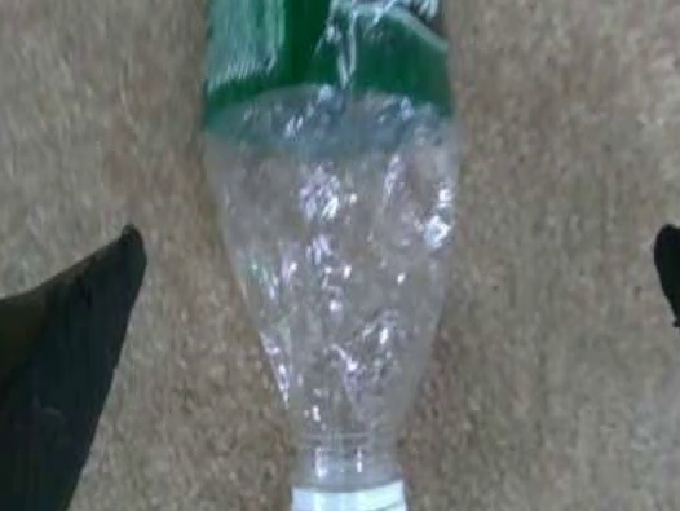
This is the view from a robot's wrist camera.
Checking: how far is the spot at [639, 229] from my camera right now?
18.5 cm
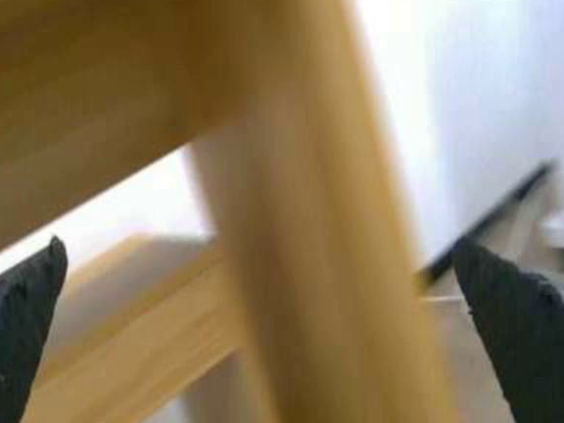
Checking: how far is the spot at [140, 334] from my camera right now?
45.1 cm
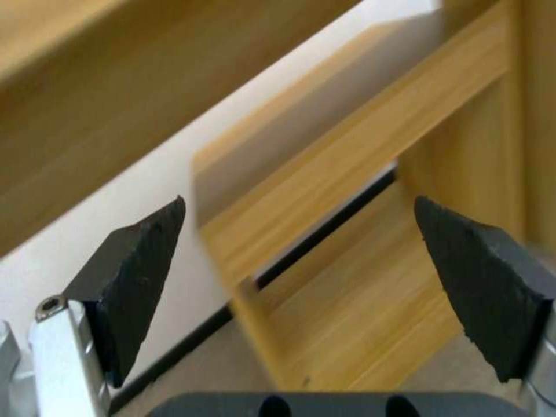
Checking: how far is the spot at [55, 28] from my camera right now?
17.6 cm
